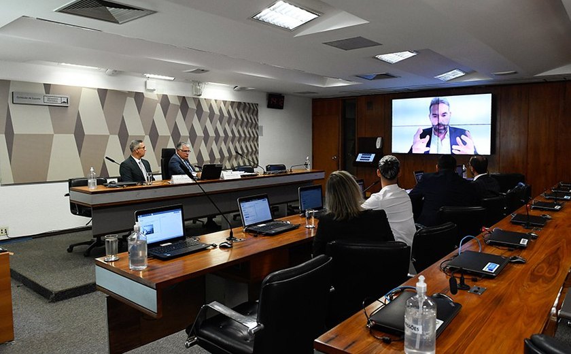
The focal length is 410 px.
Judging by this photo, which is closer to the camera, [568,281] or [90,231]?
[568,281]

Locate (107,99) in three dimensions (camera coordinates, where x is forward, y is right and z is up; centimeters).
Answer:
(650, -286, 125)

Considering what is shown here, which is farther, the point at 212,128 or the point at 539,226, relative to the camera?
the point at 212,128

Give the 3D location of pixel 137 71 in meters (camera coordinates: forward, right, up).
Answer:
(6.41, -2.34, 1.66)

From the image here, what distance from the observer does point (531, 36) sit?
14.5ft

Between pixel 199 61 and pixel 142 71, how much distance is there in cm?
125

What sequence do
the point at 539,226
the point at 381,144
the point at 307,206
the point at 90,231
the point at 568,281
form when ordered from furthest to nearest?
the point at 381,144 > the point at 90,231 > the point at 307,206 > the point at 539,226 > the point at 568,281

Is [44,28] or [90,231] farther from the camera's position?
[90,231]

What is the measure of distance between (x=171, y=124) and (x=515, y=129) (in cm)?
666

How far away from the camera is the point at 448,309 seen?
59.5 inches

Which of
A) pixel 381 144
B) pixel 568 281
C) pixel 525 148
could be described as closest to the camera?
pixel 568 281

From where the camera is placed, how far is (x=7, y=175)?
554 centimetres

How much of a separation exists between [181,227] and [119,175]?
3.68 meters

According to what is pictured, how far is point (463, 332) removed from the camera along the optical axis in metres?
1.37

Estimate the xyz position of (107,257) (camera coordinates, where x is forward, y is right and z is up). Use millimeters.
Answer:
(2359, -1035, -469)

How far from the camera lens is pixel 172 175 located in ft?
18.9

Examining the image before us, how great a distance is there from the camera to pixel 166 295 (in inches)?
108

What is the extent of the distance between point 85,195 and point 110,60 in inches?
83.5

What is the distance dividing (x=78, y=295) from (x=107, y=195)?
1.20 meters

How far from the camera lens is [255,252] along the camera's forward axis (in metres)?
2.53

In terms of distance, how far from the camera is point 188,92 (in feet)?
25.3

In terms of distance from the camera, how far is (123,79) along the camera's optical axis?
6.73 metres

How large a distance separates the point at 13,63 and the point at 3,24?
2141 millimetres
